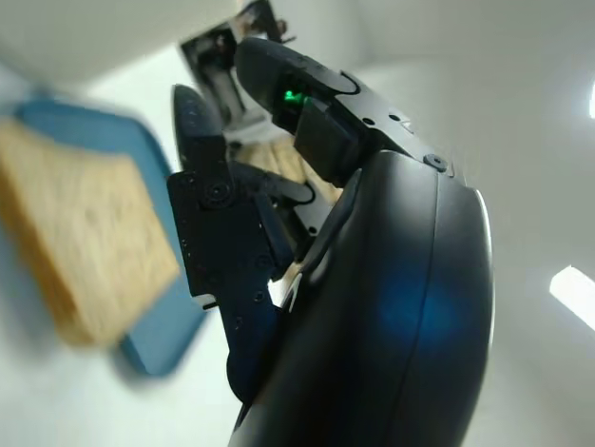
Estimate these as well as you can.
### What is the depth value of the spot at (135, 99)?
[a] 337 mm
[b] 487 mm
a

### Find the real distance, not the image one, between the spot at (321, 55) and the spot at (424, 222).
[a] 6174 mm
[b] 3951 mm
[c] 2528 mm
b

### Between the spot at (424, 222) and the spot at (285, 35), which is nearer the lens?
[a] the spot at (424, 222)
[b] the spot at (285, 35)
a

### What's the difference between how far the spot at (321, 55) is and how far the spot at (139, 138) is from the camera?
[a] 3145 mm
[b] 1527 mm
a

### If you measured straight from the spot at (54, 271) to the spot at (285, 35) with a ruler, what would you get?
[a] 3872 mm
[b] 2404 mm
a

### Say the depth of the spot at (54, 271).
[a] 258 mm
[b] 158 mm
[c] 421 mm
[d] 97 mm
b

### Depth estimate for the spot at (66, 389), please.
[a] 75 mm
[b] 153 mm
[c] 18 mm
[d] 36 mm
b

